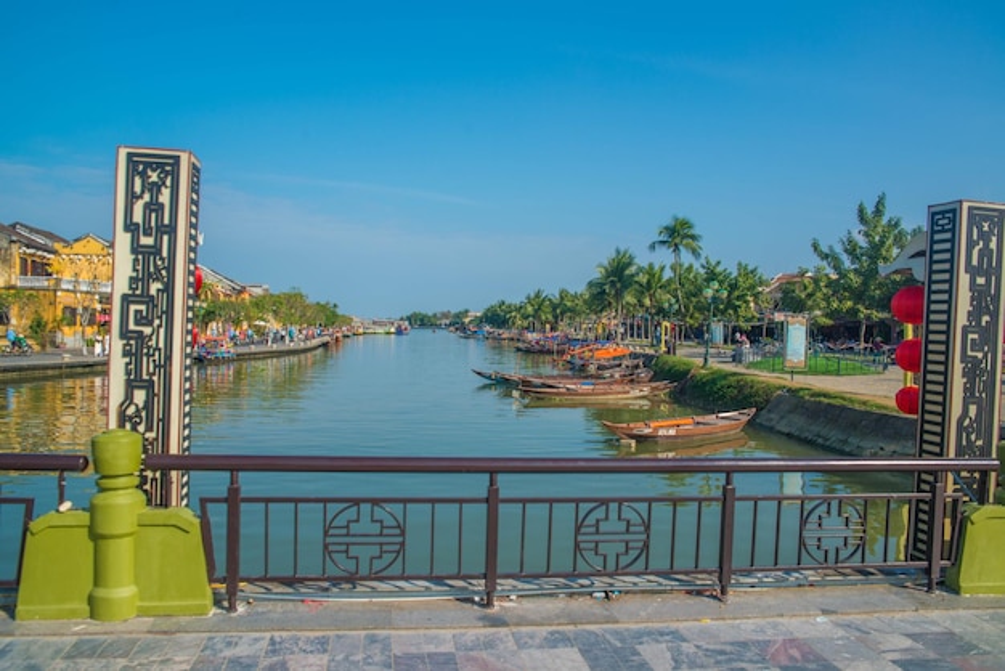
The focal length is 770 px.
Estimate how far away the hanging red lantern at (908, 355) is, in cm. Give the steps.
Edges: (913, 337), (913, 373)
Real span ≈ 33.6 cm
Span in the image = 373 - 337 = 36 px
Distance from the camera = focal length * real span / span in the image = 770 * 33.6 / 36 = 718.7 cm
